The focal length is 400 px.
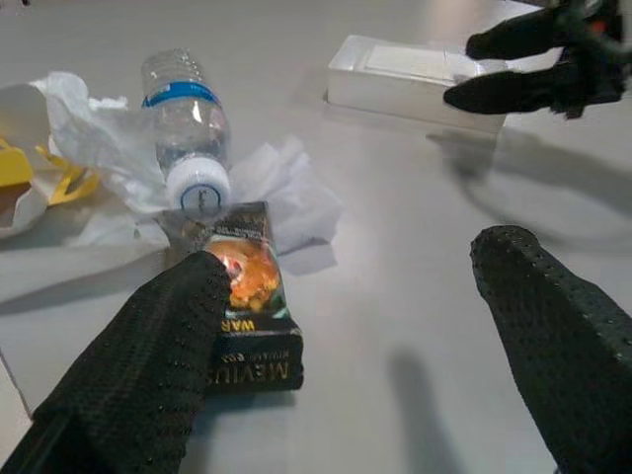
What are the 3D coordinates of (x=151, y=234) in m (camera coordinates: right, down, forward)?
(-0.076, -0.003, 0.183)

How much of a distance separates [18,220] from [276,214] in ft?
0.359

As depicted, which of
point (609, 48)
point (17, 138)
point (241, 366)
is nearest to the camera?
point (241, 366)

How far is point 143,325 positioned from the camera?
6.7 cm

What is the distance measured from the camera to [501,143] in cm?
30.5

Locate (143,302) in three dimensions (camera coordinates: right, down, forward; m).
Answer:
(-0.031, 0.011, 0.072)

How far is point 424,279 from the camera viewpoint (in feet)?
0.657

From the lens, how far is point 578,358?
6.4cm

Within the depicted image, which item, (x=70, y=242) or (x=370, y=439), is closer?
(x=370, y=439)

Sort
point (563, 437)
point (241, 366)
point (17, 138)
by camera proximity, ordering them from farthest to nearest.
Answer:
point (17, 138)
point (241, 366)
point (563, 437)

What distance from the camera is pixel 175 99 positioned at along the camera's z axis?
0.738ft

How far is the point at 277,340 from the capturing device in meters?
0.128

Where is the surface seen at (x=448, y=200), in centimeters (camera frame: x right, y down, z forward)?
(7.9, -2.4, 24.8)

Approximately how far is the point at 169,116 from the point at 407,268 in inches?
5.93

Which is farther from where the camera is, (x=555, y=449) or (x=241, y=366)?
(x=241, y=366)

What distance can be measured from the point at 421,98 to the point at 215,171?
0.201 m

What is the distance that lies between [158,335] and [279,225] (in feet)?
0.450

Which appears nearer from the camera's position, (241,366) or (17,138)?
(241,366)

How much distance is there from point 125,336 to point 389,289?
145mm

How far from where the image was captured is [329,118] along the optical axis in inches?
12.31

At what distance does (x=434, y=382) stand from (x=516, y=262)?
0.095m

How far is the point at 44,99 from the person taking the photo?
15.4cm

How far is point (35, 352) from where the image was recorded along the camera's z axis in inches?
6.15
